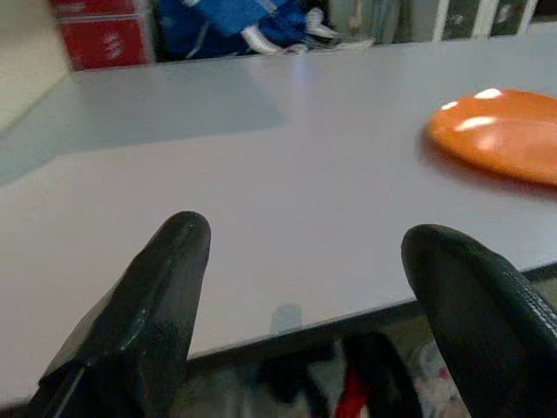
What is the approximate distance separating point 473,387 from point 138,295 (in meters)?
0.068

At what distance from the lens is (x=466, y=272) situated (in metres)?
0.074

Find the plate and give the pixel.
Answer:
(500, 134)

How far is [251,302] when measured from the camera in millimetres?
175

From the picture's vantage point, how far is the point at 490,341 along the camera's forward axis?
0.067 meters

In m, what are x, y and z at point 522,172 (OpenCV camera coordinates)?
(0.175, -0.029, 0.255)

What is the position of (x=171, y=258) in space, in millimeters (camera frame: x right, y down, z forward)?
(-23, 10, 74)

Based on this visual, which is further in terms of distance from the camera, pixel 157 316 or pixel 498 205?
pixel 498 205

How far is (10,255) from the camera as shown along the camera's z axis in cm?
21.2

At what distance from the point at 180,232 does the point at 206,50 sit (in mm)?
811

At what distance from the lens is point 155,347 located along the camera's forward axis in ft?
0.207

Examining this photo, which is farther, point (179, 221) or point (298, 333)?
point (298, 333)

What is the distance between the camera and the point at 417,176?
271 mm

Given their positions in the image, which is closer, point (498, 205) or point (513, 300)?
point (513, 300)

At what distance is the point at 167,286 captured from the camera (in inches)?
2.68

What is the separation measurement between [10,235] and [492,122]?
415 millimetres

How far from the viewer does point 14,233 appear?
23.0 centimetres

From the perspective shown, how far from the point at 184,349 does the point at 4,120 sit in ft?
1.588
